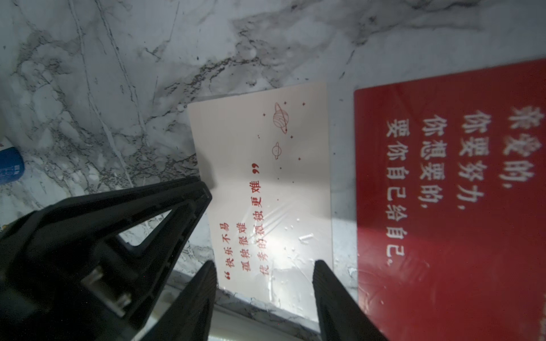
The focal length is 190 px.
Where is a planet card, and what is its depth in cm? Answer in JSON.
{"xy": [260, 134], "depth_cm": 12.4}
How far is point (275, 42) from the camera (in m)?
0.11
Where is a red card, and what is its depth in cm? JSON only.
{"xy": [452, 134], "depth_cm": 8.8}
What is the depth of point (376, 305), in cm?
11.6
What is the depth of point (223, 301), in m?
0.17
